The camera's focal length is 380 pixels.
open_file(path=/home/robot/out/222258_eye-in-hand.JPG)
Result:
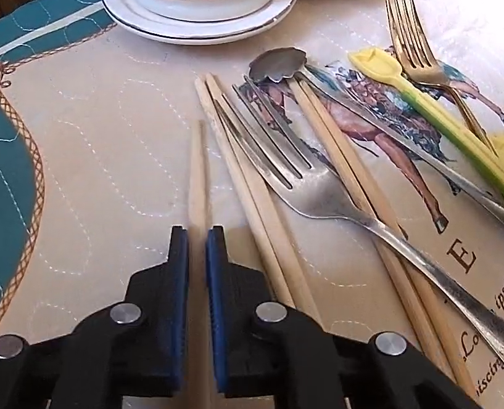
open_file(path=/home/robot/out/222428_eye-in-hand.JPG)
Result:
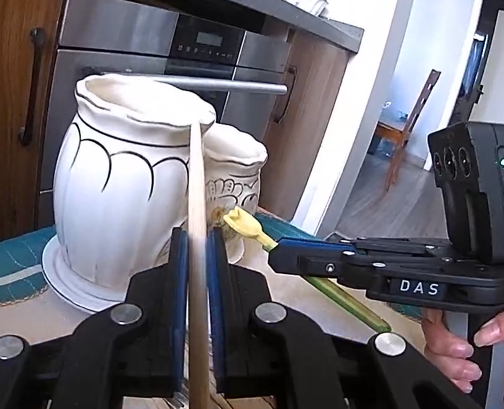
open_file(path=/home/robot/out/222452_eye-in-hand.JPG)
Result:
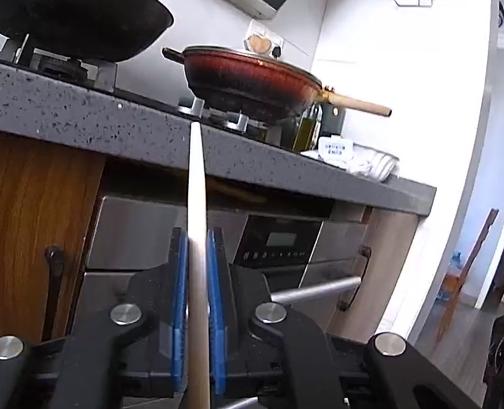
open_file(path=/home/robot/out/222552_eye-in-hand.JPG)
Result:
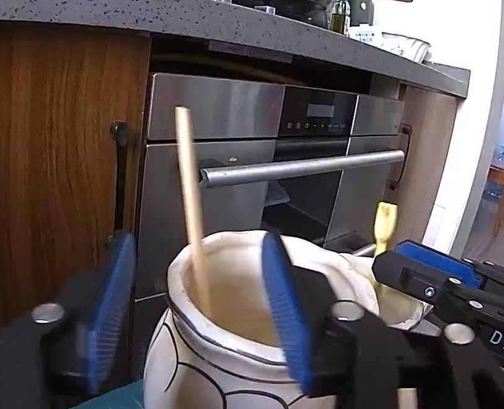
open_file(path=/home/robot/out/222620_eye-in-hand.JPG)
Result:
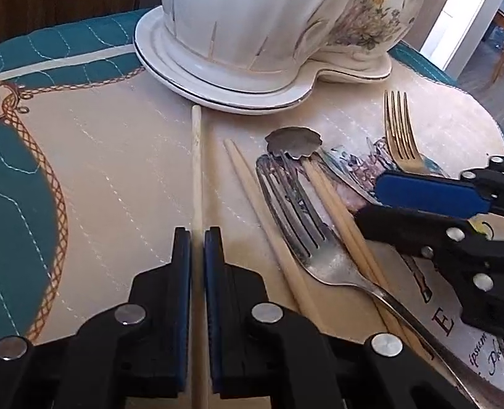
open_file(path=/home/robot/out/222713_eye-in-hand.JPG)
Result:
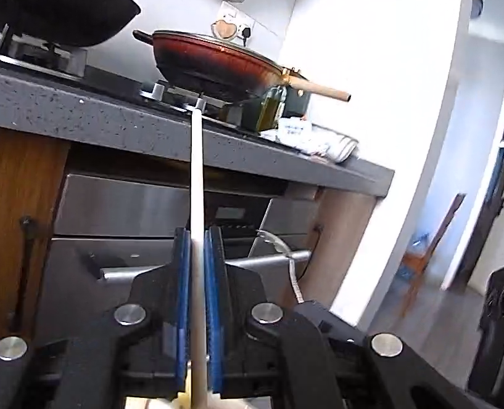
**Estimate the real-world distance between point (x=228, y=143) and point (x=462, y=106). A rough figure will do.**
Straight line: 3.62 m.

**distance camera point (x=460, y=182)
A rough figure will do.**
Around 3.31 m.

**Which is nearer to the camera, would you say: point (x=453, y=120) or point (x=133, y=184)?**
The nearer one is point (x=133, y=184).

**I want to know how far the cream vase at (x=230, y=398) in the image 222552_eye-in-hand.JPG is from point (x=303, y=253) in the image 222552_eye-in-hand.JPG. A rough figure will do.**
Straight line: 0.07 m.

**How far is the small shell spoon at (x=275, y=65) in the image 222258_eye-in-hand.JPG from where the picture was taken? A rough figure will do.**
The small shell spoon at (x=275, y=65) in the image 222258_eye-in-hand.JPG sits about 0.17 m away.

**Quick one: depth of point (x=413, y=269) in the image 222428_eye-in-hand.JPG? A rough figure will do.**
0.18 m or so.

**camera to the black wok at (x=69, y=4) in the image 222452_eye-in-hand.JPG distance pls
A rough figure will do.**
About 0.39 m.

